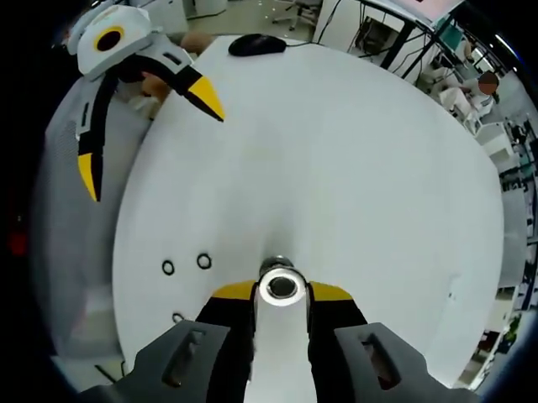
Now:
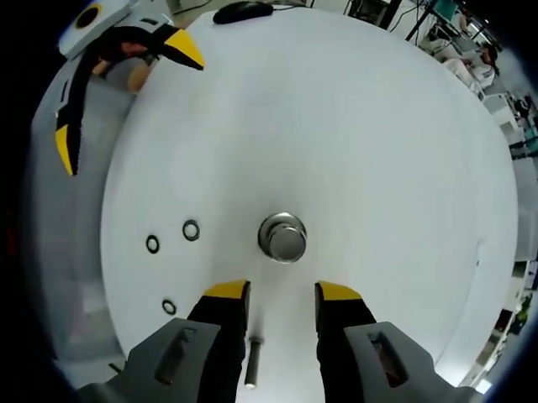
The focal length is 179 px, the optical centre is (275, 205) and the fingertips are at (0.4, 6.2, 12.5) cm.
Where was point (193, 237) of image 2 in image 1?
[206, 267]
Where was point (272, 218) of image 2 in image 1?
[271, 259]
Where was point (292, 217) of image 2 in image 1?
[286, 260]
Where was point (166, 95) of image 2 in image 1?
[181, 126]
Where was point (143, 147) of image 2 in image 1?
[159, 178]
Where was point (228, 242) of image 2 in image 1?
[234, 272]
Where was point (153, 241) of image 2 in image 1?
[169, 265]
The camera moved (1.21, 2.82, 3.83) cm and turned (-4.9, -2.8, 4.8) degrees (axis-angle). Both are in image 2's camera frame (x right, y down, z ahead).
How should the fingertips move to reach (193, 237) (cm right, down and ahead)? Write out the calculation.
Match in image 1: (206, 267)
Lens distortion: small
Corrected for the turn = (206, 267) rotated by (4.9, 2.8, -4.8) degrees = (222, 254)
Shift in x = 222 - 193 = 29 px
Pixels from centre = 222 - 275 = -53 px
Depth = (focal length · move right - pixels from centre · move ahead) / shift = (179 · 1.21 - (-53) · 3.83) / 29 = (216.59 - (-202.99)) / 29 = 419.58 / 29 = 14.5 cm
Right of the camera ≈ -7.2 cm
Down from the camera ≈ 2.9 cm
From the fingertips = (right, down, depth) - fingertips = (-7.2, 2.9, 14.5) - (0.4, 6.2, 12.5) = (-7.6, -3.3, 2.0) cm
Is that point where the fingertips would close? no
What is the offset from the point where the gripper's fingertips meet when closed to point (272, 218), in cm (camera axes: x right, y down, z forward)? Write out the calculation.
Match in image 1: (271, 259)
Lens distortion: too large to triangulate
Estimated depth ≈ 13.6 cm
Right of the camera = (x - centre x) · depth / focal length = (272 - 275) · 13.6 / 179 = -0.2 cm
Down from the camera = (y - centre y) · depth / focal length = (218 - 205) · 13.6 / 179 = 1.0 cm
From the fingertips = (right, down, depth) - fingertips = (-0.2, 1.0, 13.6) - (0.4, 6.2, 12.5) = (-0.6, -5.2, 1.1) cm
Is that point where the fingertips would close? no
